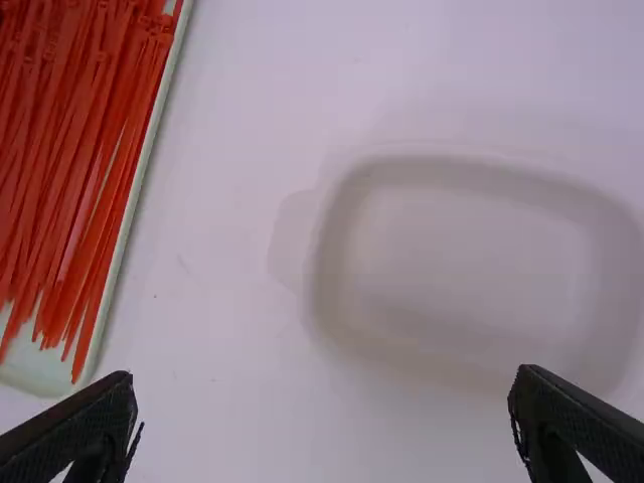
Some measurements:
camera to the spot at (410, 66) distance pls
Tell me briefly.
=> Somewhere near 28.4 centimeters.
the spot at (105, 186) or the spot at (464, 445) nearer to camera
Tell me briefly.
=> Should be the spot at (464, 445).
Say the depth of the spot at (213, 330). Tell me briefly.
=> About 28.9 centimeters.
Depth of the spot at (193, 247) from the viewer? Tell me briefly.
=> The camera is 29.8 centimeters from the spot at (193, 247).
What's the distance from my viewpoint to the spot at (440, 302)? Tell me briefly.
=> About 26.1 centimeters.
Give me the range from the camera to the spot at (482, 93). Tell me briefly.
=> 27.3 centimeters.
